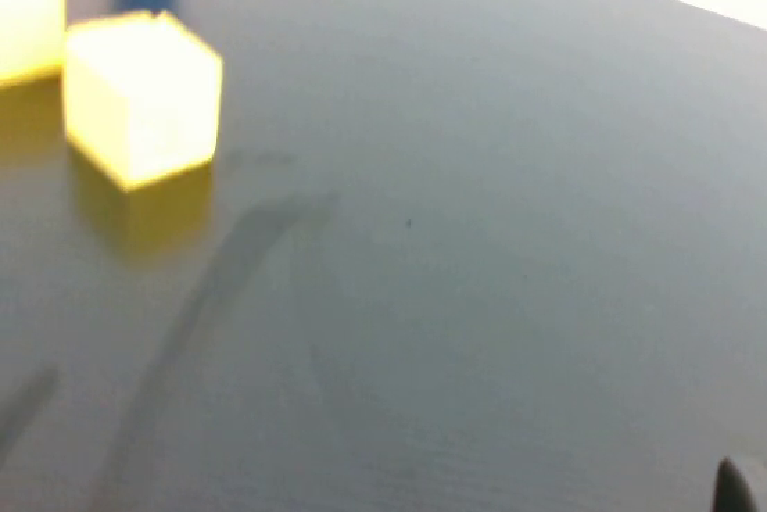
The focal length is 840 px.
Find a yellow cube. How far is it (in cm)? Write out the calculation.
Position in the image: (143, 97)
Endpoints: (63, 101), (219, 101)
Size in the image = 219 − 63 = 156 px
Real size ≈ 5.1 cm
Depth = focal length × real size / size in the image = 840 × 5.1 / 156 = 27.5 cm
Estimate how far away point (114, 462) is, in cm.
21.4
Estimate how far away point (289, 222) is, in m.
0.30
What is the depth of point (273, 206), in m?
0.30
